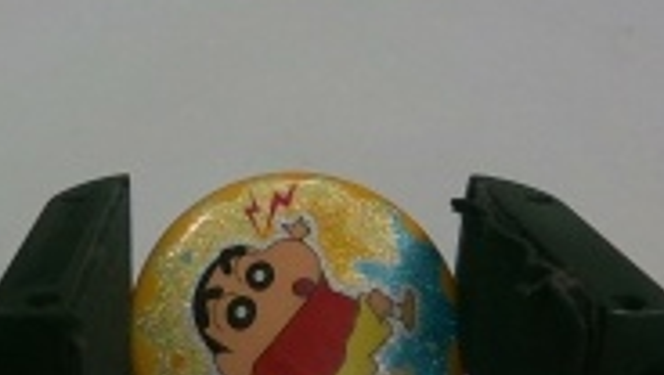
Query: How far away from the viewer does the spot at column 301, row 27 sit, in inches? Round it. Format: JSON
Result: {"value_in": 12}
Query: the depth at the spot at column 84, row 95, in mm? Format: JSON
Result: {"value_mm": 267}
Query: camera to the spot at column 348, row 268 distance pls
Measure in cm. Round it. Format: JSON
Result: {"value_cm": 9}
